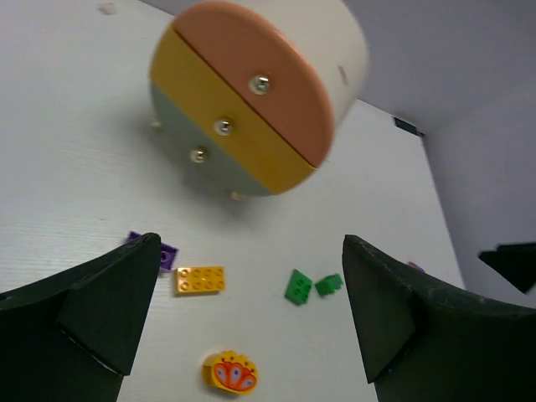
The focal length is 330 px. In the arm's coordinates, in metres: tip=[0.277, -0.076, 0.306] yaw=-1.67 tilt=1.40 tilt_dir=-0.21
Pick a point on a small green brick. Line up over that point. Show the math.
Small green brick: at (298, 289)
Where the gripper would land: (116, 319)
Error right in the picture ≈ 0.244 m
Error up in the picture ≈ 0.061 m
Picture right, in the arm's axes = (cos(yaw), sin(yaw)) = (cos(-1.67), sin(-1.67)) = (-0.099, -0.995)
Picture up, in the arm's axes = (-sin(yaw), cos(yaw)) = (0.995, -0.099)
Move = error right × picture right + error up × picture up = 0.244 × (-0.099, -0.995) + 0.061 × (0.995, -0.099) = (0.037, -0.249) m
Target = tip + move = (0.277, -0.076) + (0.037, -0.249) = (0.314, -0.325) m
Distance to move = √(0.037² + (-0.249)²) = 0.252 m
Lined up already (within 0.02 m)? 0.252 ≥ 0.02, so no
